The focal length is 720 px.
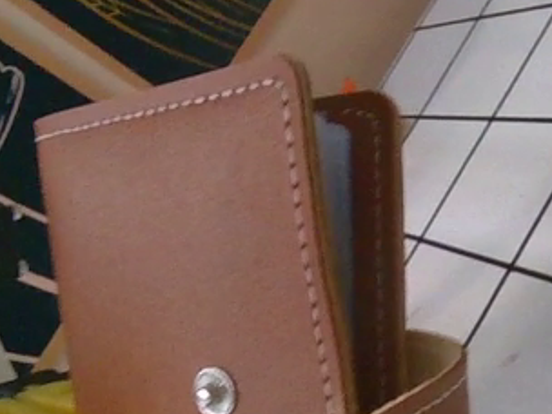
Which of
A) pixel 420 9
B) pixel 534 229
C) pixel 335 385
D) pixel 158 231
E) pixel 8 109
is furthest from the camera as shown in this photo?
pixel 420 9

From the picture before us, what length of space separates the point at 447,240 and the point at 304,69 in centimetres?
37.0

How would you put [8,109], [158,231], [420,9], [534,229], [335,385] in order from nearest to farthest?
[335,385] → [158,231] → [534,229] → [8,109] → [420,9]

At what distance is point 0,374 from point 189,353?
11.1 centimetres

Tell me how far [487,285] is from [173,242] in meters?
0.311

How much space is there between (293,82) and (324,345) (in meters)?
0.038

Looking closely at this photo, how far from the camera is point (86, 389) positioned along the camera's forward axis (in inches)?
5.97

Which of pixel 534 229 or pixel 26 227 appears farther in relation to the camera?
pixel 26 227

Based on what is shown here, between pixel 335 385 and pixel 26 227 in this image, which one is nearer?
pixel 335 385

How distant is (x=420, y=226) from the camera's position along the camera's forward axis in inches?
19.55

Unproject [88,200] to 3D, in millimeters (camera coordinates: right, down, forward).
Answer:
(-34, -1, 141)

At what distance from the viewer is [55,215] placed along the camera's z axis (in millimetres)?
150

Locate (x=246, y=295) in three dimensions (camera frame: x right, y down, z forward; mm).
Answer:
(-4, 14, 114)

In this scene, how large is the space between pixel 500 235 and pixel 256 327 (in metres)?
0.334

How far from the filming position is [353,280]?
11.3cm

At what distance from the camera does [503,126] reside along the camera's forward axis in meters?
0.479

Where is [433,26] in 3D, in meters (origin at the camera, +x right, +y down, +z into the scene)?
(0.146, -0.167, 0.666)

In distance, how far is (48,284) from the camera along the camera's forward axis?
0.684m

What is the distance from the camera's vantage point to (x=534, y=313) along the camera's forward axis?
35.8 centimetres

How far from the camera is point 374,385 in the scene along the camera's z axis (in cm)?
11.1

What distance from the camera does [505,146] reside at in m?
0.463

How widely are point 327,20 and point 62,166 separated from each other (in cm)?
64.0
